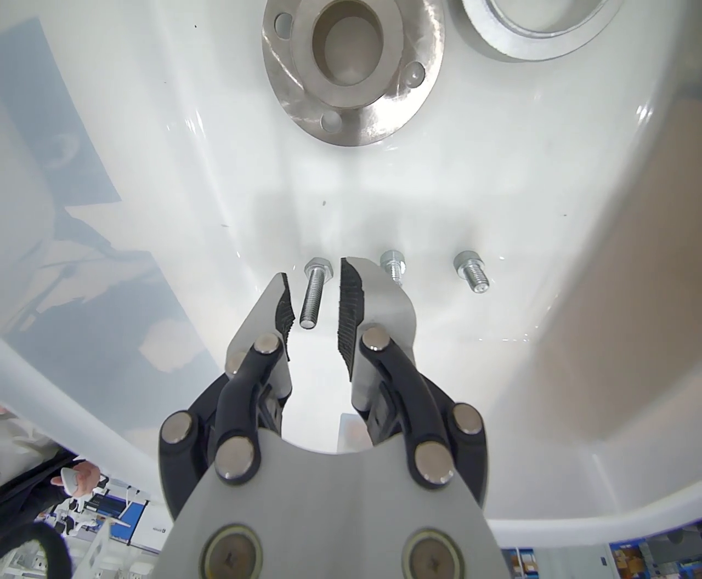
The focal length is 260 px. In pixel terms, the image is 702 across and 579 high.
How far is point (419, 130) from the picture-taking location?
97mm

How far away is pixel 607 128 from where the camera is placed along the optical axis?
3.38 inches

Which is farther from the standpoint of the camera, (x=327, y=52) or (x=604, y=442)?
(x=604, y=442)

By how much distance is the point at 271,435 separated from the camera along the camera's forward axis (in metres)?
0.063

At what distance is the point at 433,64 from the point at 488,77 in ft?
0.072

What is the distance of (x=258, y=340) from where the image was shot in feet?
0.288

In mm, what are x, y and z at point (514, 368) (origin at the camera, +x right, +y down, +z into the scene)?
(111, 55, 158)

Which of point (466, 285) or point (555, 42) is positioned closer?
point (555, 42)

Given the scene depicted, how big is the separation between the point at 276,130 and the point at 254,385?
0.308 ft

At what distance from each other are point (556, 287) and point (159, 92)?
0.200m

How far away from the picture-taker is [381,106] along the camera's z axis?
3.38 inches

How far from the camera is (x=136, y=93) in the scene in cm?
9.9

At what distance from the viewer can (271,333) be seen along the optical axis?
9.0 cm

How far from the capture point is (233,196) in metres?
0.124

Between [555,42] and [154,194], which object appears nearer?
[555,42]

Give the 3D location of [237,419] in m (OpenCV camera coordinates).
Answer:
(-0.024, 0.034, 0.064)

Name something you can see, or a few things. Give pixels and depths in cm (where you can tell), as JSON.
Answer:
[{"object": "white plastic tray", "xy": [165, 164], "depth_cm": 11.7}, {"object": "silver bolt", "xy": [313, 296], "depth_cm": 12.0}, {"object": "metal ring", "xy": [537, 27]}, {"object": "metal flange", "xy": [351, 66], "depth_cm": 8.5}]
